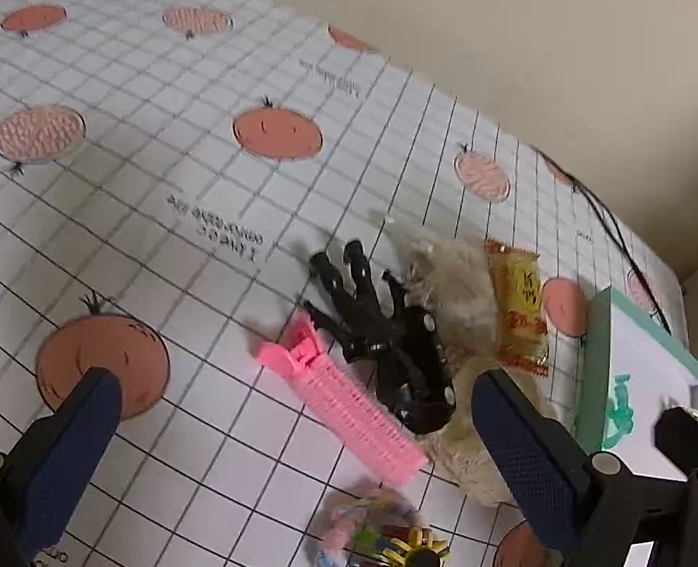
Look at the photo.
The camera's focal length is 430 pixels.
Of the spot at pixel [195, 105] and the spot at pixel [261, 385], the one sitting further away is the spot at pixel [195, 105].
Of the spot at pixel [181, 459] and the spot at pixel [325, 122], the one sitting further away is the spot at pixel [325, 122].
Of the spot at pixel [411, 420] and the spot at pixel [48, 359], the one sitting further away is the spot at pixel [411, 420].
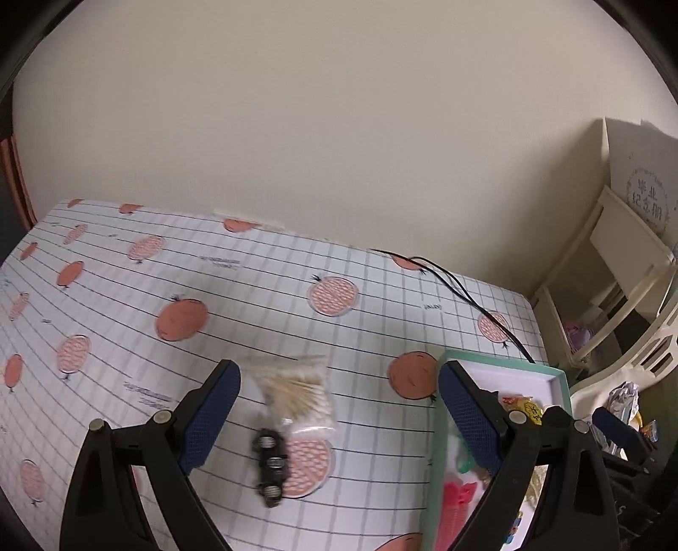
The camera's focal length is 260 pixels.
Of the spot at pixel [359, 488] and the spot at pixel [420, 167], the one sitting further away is the spot at pixel [420, 167].
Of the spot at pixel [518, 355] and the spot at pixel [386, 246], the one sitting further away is the spot at pixel [386, 246].
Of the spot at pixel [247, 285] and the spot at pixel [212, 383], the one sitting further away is the spot at pixel [247, 285].
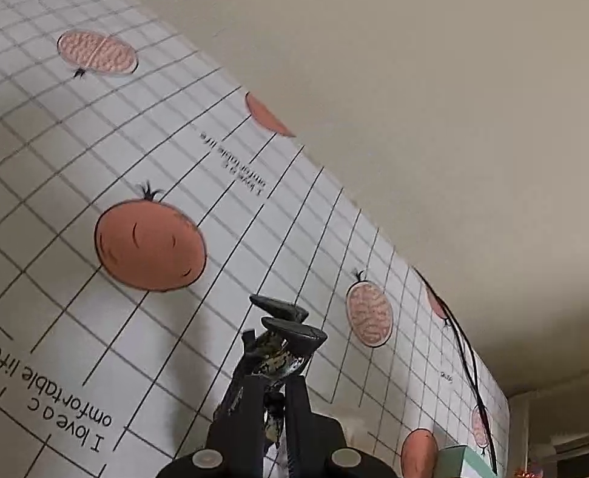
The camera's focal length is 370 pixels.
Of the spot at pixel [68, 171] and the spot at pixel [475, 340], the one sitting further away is the spot at pixel [475, 340].
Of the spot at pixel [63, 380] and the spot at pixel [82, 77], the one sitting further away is the spot at pixel [82, 77].
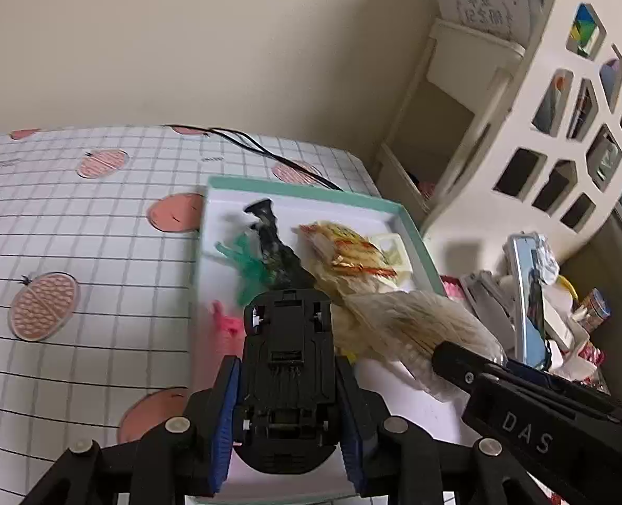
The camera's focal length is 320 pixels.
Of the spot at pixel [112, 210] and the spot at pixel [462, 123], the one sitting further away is the spot at pixel [462, 123].
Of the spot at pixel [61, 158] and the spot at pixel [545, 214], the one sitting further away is the spot at pixel [545, 214].
